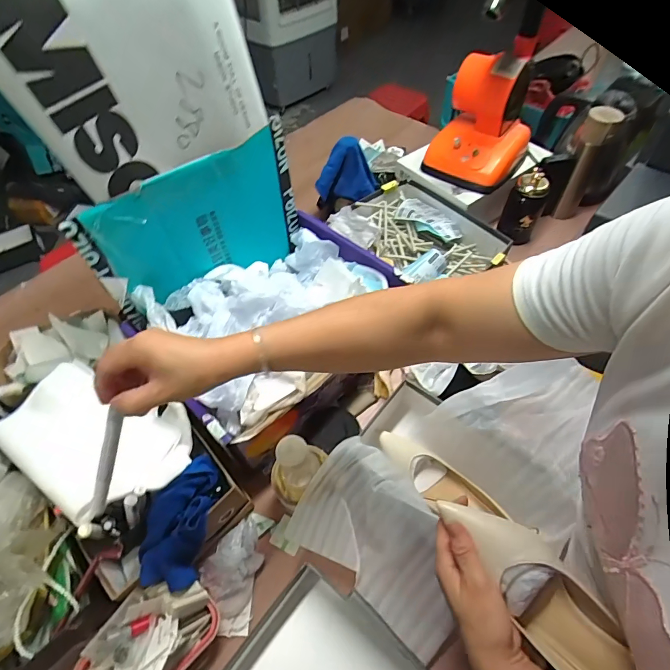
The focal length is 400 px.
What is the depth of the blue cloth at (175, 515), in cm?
53.2
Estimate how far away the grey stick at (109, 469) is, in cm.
41.3
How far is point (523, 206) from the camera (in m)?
0.855
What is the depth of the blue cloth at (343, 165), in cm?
90.4
